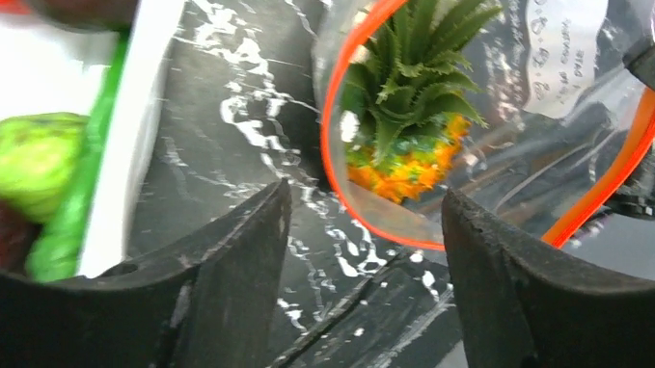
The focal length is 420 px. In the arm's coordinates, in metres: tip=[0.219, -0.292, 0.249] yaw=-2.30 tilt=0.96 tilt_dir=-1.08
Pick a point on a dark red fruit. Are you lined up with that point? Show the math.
Dark red fruit: at (0, 232)
Spot straight below the gripper: (251, 163)
Gap right in the picture ≈ -0.145 m
Gap up in the picture ≈ -0.029 m
Picture right, in the arm's axes = (cos(yaw), sin(yaw)) = (cos(-2.30), sin(-2.30)) = (-0.666, -0.746)
Picture up, in the arm's axes = (-sin(yaw), cos(yaw)) = (0.746, -0.666)
Move = gap right × picture right + gap up × picture up = -0.145 × (-0.666, -0.746) + (-0.029) × (0.746, -0.666) = (0.075, 0.127) m
New position = tip + move = (0.219, -0.292) + (0.075, 0.127) = (0.294, -0.165) m
Distance to move = √(0.075² + 0.127²) = 0.147 m
Lined up (within 0.02 m)? 0.147 ≥ 0.02, so no
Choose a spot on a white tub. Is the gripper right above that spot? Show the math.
White tub: at (35, 65)
Spot straight below the gripper: (251, 163)
Gap right in the picture ≈ -0.151 m
Gap up in the picture ≈ 0.073 m
Picture right, in the arm's axes = (cos(yaw), sin(yaw)) = (cos(-2.30), sin(-2.30)) = (-0.666, -0.746)
Picture up, in the arm's axes = (-sin(yaw), cos(yaw)) = (0.746, -0.666)
Move = gap right × picture right + gap up × picture up = -0.151 × (-0.666, -0.746) + 0.073 × (0.746, -0.666) = (0.155, 0.064) m
New position = tip + move = (0.219, -0.292) + (0.155, 0.064) = (0.374, -0.228) m
Distance to move = √(0.155² + 0.064²) = 0.168 m
Lined up (within 0.02 m)? 0.168 ≥ 0.02, so no
